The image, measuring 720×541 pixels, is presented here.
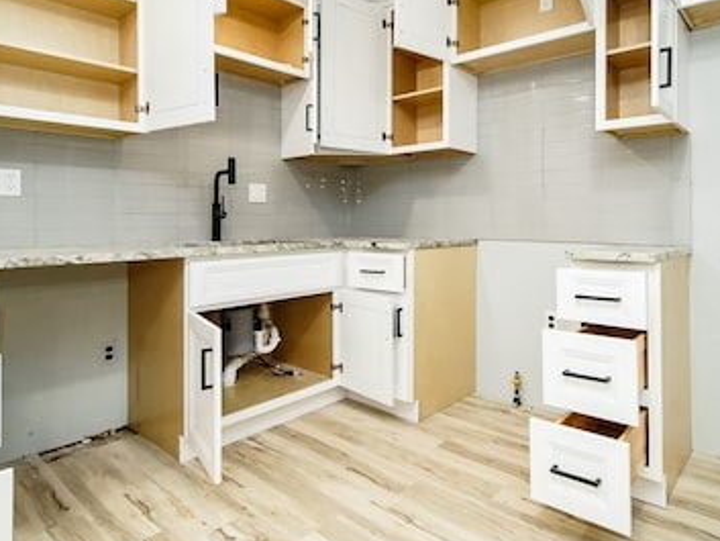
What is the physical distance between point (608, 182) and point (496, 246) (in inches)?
25.8

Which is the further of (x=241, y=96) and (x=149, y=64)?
(x=241, y=96)

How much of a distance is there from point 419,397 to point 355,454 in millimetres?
424

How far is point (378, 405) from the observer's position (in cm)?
267

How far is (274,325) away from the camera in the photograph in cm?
286

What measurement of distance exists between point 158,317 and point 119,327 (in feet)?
1.13

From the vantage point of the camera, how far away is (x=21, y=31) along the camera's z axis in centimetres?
206

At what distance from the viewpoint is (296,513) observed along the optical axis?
1.80m

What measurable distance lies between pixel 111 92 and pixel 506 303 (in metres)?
2.16

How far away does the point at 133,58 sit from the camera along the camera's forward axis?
2.16 metres

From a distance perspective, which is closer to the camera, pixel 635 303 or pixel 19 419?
pixel 635 303

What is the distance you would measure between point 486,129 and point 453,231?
610 millimetres

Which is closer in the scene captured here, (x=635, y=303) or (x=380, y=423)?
(x=635, y=303)

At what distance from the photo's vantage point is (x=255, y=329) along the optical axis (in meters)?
2.80

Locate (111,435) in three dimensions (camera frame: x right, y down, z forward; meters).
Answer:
(-1.09, 0.71, 2.45)

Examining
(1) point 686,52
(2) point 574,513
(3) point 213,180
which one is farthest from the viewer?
(3) point 213,180

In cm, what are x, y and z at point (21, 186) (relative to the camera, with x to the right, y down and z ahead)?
(-134, -35, 212)

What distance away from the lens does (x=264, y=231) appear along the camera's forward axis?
116 inches

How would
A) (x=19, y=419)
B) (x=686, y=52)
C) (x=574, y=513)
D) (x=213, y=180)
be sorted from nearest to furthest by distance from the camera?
1. (x=574, y=513)
2. (x=686, y=52)
3. (x=19, y=419)
4. (x=213, y=180)

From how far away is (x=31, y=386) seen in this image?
224 centimetres

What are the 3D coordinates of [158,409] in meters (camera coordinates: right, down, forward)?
(-0.83, 0.56, 2.29)

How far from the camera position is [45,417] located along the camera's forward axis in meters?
2.29

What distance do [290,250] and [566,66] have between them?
5.29 ft
